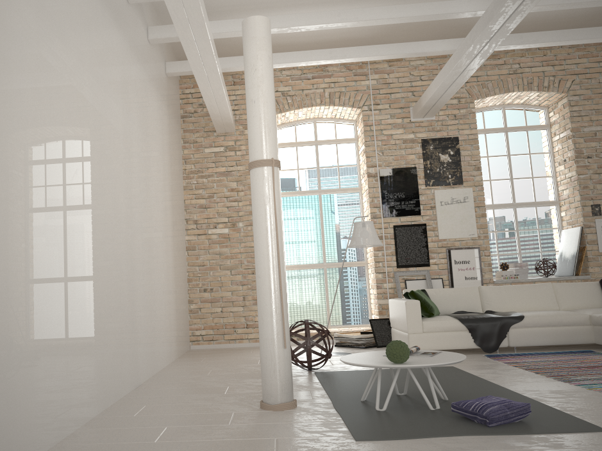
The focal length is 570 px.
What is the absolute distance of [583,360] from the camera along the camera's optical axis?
630 cm

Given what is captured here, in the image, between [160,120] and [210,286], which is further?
[210,286]

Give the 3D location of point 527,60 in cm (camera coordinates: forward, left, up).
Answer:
(967, -361, 266)

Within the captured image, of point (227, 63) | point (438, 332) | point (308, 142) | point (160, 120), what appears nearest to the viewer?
point (438, 332)

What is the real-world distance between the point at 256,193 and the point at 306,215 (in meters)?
5.51

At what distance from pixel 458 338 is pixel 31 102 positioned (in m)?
5.51

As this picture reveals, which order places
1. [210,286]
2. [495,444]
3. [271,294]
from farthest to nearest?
[210,286] → [271,294] → [495,444]

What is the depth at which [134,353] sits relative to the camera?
549 cm

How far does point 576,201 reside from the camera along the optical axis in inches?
377

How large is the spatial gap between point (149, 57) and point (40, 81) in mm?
3733

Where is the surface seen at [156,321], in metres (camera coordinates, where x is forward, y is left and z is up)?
(6.57, 1.70, -1.13)

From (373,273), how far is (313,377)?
152 inches

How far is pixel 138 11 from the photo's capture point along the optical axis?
6551mm

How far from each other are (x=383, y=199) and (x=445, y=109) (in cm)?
179

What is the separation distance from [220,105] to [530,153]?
5.50 meters

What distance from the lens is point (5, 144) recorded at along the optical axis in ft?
9.77

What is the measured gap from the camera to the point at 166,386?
5.49m

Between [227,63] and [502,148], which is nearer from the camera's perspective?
[227,63]

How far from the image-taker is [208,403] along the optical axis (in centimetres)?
459

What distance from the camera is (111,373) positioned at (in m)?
4.72

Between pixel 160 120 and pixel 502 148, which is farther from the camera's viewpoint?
pixel 502 148

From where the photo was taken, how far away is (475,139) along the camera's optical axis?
31.2ft

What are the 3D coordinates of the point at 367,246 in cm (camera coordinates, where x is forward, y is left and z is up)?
(776, -86, -28)
